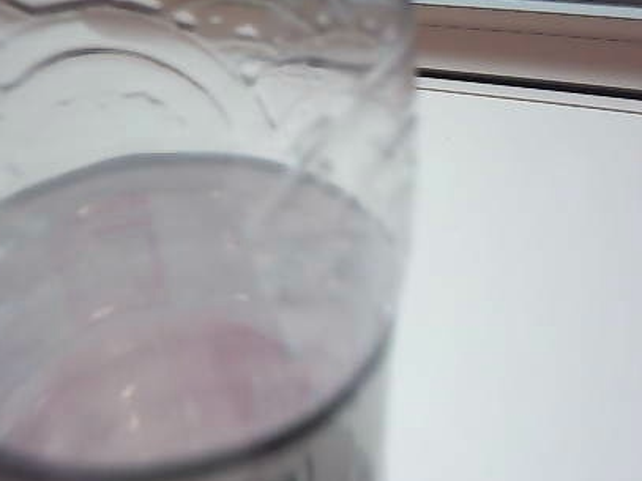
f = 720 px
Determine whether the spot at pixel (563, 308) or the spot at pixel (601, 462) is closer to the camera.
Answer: spot at pixel (601, 462)
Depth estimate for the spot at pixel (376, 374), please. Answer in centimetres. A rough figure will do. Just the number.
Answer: 24
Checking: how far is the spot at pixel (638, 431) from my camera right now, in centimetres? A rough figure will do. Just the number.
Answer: 23
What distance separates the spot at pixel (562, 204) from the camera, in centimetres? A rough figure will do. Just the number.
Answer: 34
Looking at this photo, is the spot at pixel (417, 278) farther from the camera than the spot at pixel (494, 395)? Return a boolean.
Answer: true
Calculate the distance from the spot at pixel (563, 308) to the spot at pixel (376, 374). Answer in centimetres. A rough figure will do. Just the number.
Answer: 8
